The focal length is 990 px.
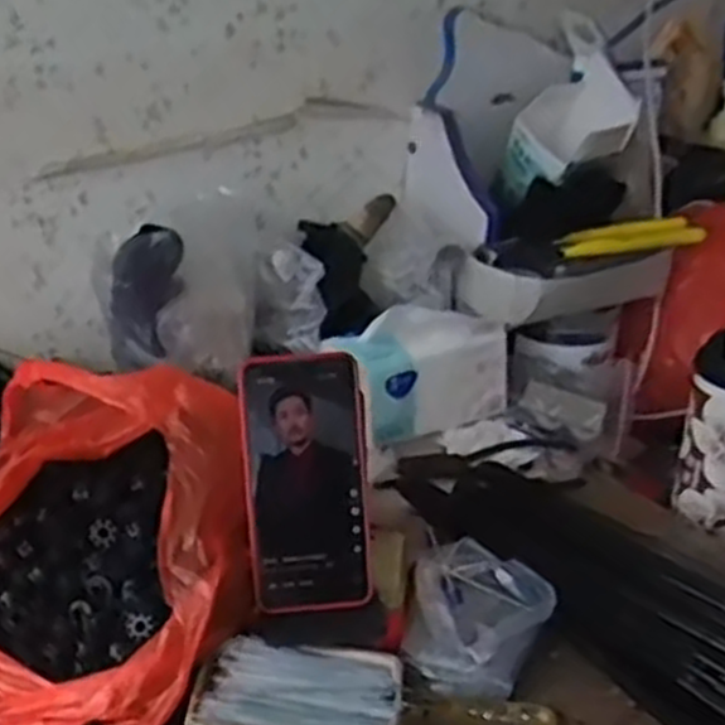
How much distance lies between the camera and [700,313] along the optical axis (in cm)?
101.9

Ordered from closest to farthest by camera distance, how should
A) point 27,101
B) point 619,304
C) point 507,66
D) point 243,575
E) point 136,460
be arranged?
1. point 243,575
2. point 136,460
3. point 27,101
4. point 619,304
5. point 507,66

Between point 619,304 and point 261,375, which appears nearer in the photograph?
point 261,375

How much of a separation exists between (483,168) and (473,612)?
54.7cm

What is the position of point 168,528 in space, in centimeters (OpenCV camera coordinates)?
(-12.3, 10.5, 61.0)

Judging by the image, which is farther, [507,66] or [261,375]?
[507,66]

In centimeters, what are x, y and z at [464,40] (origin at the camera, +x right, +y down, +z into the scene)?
(9.2, -30.2, 105.4)

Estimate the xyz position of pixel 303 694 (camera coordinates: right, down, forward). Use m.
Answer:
(-0.036, 0.208, 0.598)

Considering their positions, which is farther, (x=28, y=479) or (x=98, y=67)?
(x=98, y=67)

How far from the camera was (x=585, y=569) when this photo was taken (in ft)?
2.231

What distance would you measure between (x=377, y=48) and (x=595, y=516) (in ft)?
1.623

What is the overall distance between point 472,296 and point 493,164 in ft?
0.538

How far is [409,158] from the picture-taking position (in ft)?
3.467

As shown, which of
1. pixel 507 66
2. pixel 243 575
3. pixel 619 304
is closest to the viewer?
pixel 243 575

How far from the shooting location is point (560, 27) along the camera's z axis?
3.529 ft

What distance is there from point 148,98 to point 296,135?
0.515 ft

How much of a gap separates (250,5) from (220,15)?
0.030 meters

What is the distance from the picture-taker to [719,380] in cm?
82.1

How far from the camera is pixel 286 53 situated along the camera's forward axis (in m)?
0.947

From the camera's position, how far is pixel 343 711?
0.587 meters

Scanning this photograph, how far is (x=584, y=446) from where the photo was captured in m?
0.914

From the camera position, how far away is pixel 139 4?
856 millimetres

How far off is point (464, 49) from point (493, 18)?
51mm
